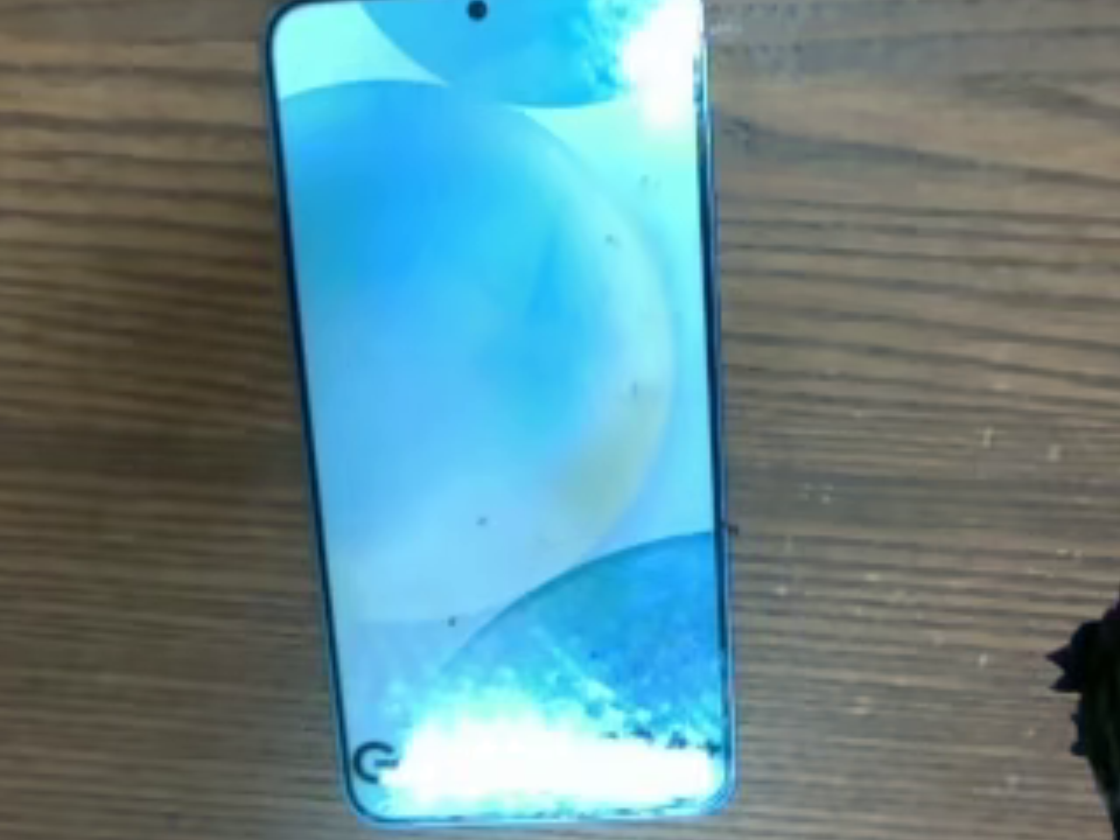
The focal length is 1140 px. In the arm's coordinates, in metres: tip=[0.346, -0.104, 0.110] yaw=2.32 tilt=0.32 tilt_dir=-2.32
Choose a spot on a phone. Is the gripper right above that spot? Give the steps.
Phone: at (488, 110)
Going straight down, the gripper lands at: (482, 373)
Error right in the image ≈ 0.000 m
Error up in the image ≈ 0.047 m
Image right, in the arm's axes = (cos(yaw), sin(yaw)) = (cos(2.32), sin(2.32)) = (-0.681, 0.732)
Image up, in the arm's axes = (-sin(yaw), cos(yaw)) = (-0.732, -0.681)
Move = error right × image right + error up × image up = 0.000 × (-0.681, 0.732) + 0.047 × (-0.732, -0.681) = (-0.034, -0.032) m
New position = tip + move = (0.346, -0.104) + (-0.034, -0.032) = (0.312, -0.136) m
Length of the move = √((-0.034)² + (-0.032)²) = 0.047 m
Lined up (within 0.02 m)? 0.047 ≥ 0.02, so no
